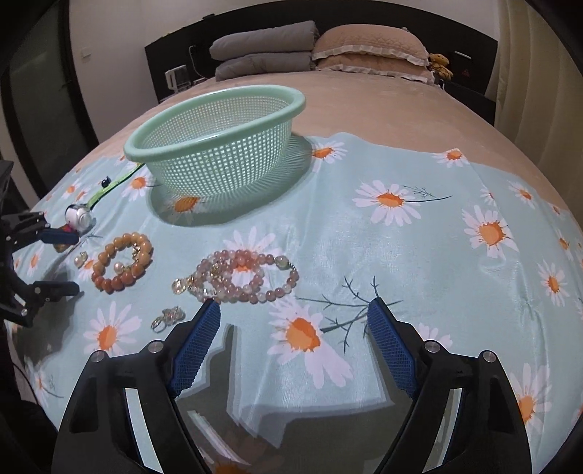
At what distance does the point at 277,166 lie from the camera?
0.23 metres

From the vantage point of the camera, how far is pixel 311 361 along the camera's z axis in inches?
4.40

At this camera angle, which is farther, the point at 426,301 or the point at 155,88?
the point at 155,88

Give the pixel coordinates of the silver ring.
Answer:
(167, 317)

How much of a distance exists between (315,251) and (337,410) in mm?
109

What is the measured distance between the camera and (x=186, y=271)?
0.16 metres

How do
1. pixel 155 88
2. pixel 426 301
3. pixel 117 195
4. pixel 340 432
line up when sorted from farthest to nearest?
pixel 155 88, pixel 117 195, pixel 426 301, pixel 340 432

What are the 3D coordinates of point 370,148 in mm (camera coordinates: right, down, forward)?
(98, -115, 246)

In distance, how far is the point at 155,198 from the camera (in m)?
0.23

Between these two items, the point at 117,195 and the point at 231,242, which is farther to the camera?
the point at 117,195

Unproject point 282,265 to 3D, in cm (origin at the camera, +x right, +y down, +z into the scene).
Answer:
(-0.5, 1.6, 16.0)

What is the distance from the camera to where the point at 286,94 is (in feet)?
0.75

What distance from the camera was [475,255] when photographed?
0.439ft

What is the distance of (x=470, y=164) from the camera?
0.20m

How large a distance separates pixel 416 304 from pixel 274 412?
0.11 meters

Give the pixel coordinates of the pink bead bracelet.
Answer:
(243,273)

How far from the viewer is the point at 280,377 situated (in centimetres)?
10.6

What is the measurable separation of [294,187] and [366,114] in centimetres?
26.9

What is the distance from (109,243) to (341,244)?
235 mm
